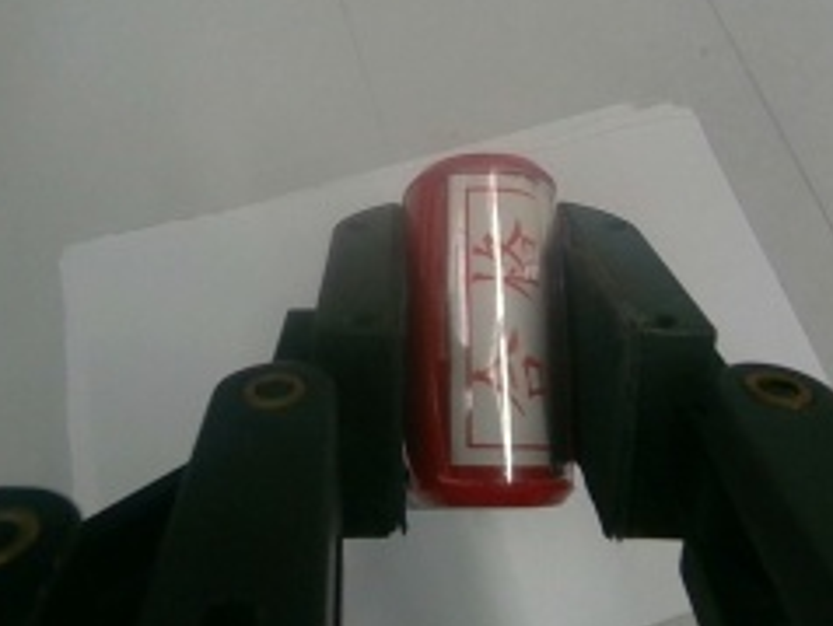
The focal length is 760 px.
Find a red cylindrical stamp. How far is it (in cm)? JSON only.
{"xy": [481, 197], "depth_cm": 9.5}
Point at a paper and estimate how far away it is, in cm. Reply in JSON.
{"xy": [491, 578], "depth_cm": 14.4}
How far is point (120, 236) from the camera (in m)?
0.17
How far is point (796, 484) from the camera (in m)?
0.06
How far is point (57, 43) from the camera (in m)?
0.19
